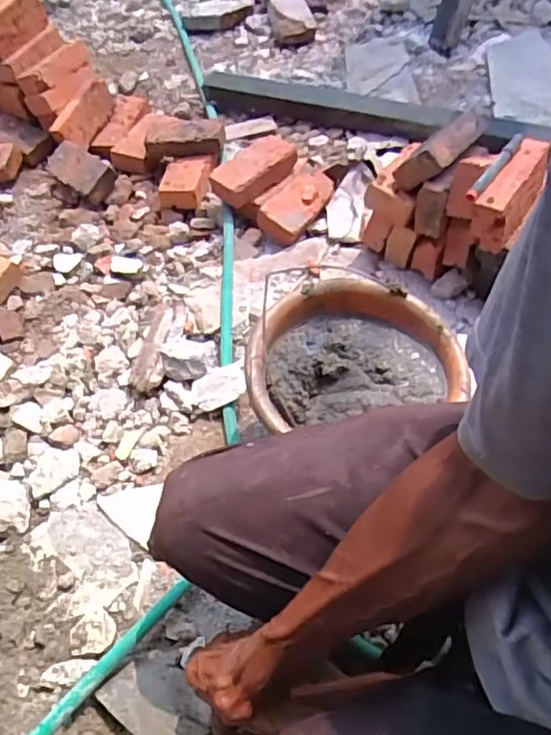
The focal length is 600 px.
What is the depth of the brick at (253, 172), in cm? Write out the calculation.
Opposite edges: (217, 196), (292, 143)
Real size ≈ 17.0 cm
Size in pixels = √((292 - 217)² + (196 - 143)²) = 92 px
Depth = focal length × real size / size in pixels = 600 × 17.0 / 92 = 110.9 cm
